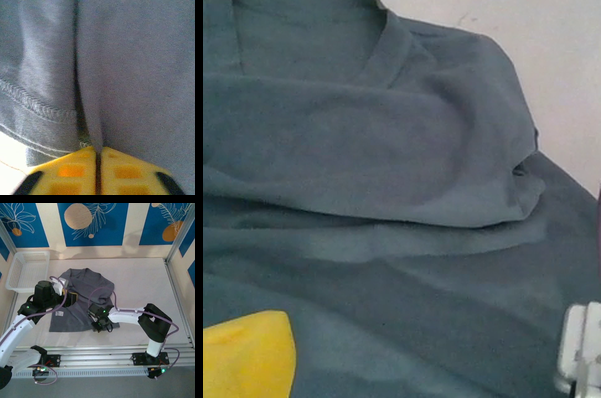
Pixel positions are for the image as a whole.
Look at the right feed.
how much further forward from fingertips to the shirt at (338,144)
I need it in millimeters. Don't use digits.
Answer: two hundred eighty-eight millimetres
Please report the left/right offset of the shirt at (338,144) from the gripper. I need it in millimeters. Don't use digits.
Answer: left: ninety-four millimetres
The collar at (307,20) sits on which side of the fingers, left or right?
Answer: left
